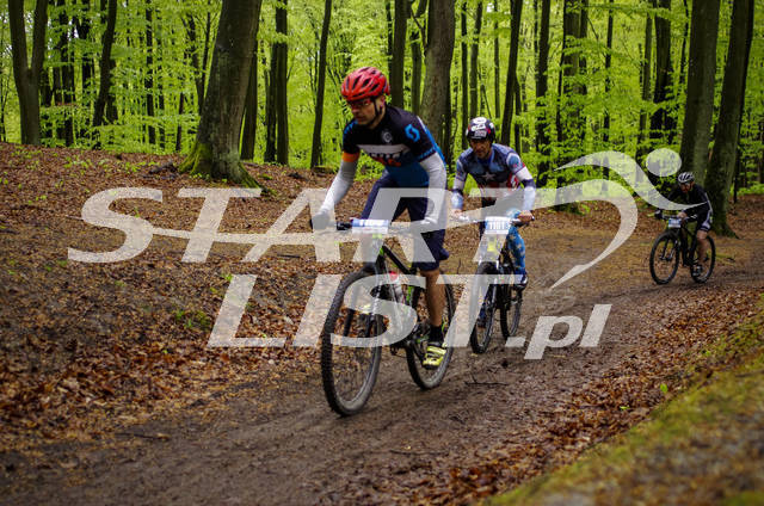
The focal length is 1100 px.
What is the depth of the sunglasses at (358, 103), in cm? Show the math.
Edge pixels: (347, 105), (374, 99)
Real span: about 14.1 cm
Span in the image = sqrt((374 - 347)^2 + (105 - 99)^2) = 28 px
Distance from the camera = focal length * real span / span in the image = 1100 * 14.1 / 28 = 553.9 cm
